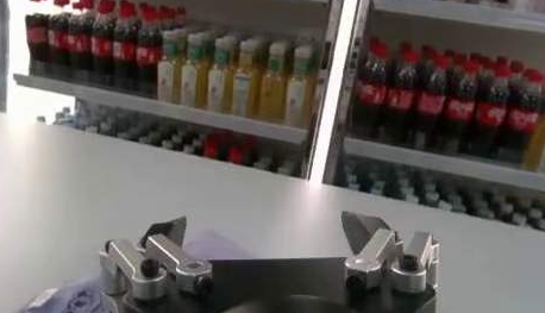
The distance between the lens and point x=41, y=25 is 1.09 m.
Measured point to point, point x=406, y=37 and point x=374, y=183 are 0.48 m apart.
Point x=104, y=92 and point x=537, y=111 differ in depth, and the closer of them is point x=537, y=111.
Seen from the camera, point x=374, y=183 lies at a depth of 1.16 m.
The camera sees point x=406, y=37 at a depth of 1.25 m.
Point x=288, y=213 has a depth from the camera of 0.41 m.
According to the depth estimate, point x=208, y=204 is 0.41 m from the camera.
